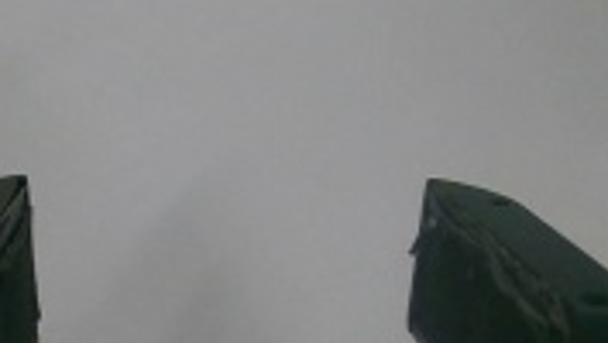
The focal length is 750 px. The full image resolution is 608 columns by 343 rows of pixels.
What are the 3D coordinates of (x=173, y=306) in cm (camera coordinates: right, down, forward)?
(-2.9, 3.0, 16.1)

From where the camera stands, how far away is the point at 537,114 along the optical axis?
0.706 ft

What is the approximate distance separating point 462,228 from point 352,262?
7.7cm

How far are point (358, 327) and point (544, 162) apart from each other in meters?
0.072

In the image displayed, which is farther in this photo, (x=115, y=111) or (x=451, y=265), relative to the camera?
(x=115, y=111)

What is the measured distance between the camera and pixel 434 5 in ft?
0.752

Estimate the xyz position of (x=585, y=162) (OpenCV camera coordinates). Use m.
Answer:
(0.072, -0.001, 0.210)

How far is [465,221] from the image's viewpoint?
0.338ft

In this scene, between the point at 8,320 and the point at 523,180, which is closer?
the point at 8,320

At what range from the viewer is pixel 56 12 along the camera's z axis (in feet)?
0.648

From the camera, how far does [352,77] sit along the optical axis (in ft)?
0.682

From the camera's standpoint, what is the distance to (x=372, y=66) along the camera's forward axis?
0.693 feet

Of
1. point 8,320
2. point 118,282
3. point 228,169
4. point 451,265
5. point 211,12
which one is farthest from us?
point 211,12

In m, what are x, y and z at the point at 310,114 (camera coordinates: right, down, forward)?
(0.001, -0.014, 0.198)

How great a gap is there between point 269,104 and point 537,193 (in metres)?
0.071

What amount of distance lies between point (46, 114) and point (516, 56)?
13.1cm

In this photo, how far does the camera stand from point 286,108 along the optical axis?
0.197 metres

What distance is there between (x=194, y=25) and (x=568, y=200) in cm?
10.7

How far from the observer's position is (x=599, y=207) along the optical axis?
203mm

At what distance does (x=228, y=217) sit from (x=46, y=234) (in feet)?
0.140

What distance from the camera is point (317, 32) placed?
214 millimetres

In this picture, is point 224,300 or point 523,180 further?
point 523,180

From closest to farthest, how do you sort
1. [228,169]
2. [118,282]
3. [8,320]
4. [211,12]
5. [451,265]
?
[8,320]
[451,265]
[118,282]
[228,169]
[211,12]
